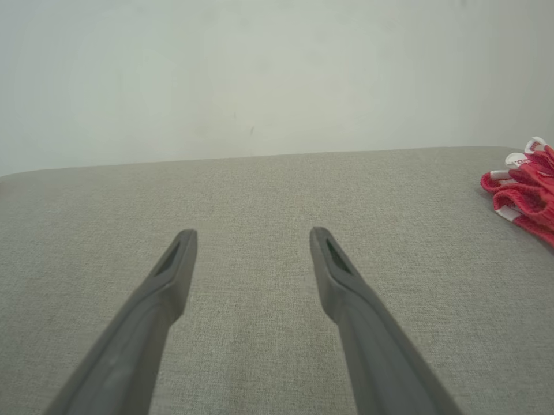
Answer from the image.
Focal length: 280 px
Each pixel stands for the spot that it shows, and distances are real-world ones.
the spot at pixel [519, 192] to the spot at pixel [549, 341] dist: 148mm
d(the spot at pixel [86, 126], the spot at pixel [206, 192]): 503mm
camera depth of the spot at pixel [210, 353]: 184mm
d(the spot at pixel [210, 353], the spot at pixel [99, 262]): 154mm
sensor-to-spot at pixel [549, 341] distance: 175mm
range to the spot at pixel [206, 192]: 359mm
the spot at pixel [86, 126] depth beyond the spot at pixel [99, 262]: 399mm
